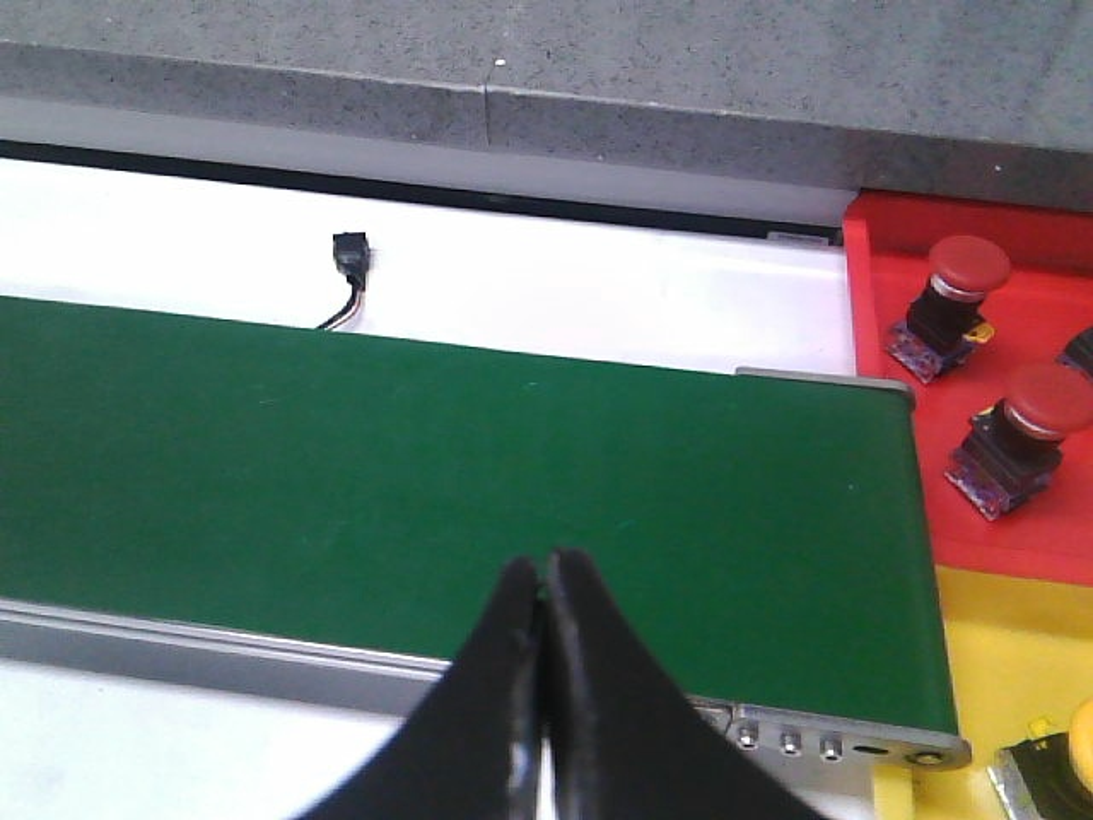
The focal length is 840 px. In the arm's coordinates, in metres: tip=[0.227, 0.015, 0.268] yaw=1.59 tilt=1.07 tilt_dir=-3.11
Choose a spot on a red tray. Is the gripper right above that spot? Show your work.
Red tray: at (1046, 538)
Spot straight below the gripper: below the image
Gap right in the image ≈ 0.226 m
Gap up in the image ≈ 0.156 m
Image right, in the arm's axes = (cos(yaw), sin(yaw)) = (cos(1.59), sin(1.59)) = (-0.019, 1.000)
Image up, in the arm's axes = (-sin(yaw), cos(yaw)) = (-1.000, -0.019)
Move = gap right × image right + gap up × image up = 0.226 × (-0.019, 1.000) + 0.156 × (-1.000, -0.019) = (-0.160, 0.223) m
New position = tip + move = (0.227, 0.015) + (-0.160, 0.223) = (0.067, 0.238) m
Distance to move = √((-0.160)² + 0.223²) = 0.274 m
Lined up (within 0.02 m)? 0.274 ≥ 0.02, so no
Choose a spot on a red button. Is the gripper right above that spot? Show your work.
Red button: at (974, 265)
Spot straight below the gripper: below the image
Gap right in the image ≈ 0.201 m
Gap up in the image ≈ 0.260 m
Image right, in the arm's axes = (cos(yaw), sin(yaw)) = (cos(1.59), sin(1.59)) = (-0.019, 1.000)
Image up, in the arm's axes = (-sin(yaw), cos(yaw)) = (-1.000, -0.019)
Move = gap right × image right + gap up × image up = 0.201 × (-0.019, 1.000) + 0.260 × (-1.000, -0.019) = (-0.264, 0.196) m
New position = tip + move = (0.227, 0.015) + (-0.264, 0.196) = (-0.037, 0.211) m
Distance to move = √((-0.264)² + 0.196²) = 0.329 m
Lined up (within 0.02 m)? 0.329 ≥ 0.02, so no
